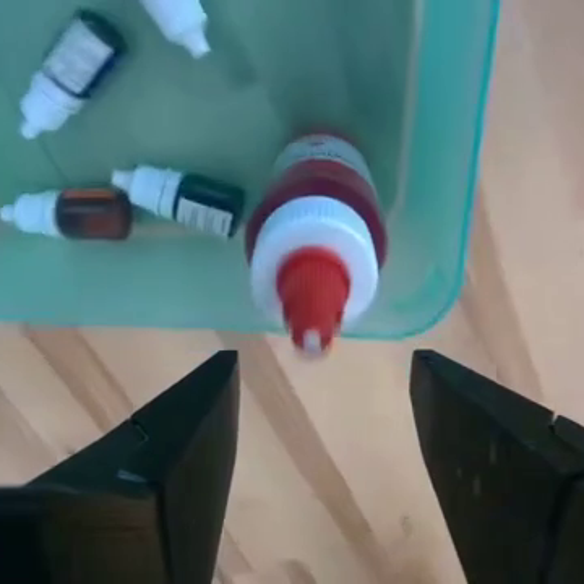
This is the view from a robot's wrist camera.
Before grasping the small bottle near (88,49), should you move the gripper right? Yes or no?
No.
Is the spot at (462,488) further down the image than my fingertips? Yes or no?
Yes.
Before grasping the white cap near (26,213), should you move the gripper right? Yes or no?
No.
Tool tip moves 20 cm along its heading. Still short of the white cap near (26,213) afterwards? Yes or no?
No.
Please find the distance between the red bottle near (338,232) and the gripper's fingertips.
About 3.3 cm.
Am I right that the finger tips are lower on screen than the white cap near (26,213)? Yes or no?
Yes.
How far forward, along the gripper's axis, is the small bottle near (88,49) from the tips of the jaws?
About 8.9 cm.
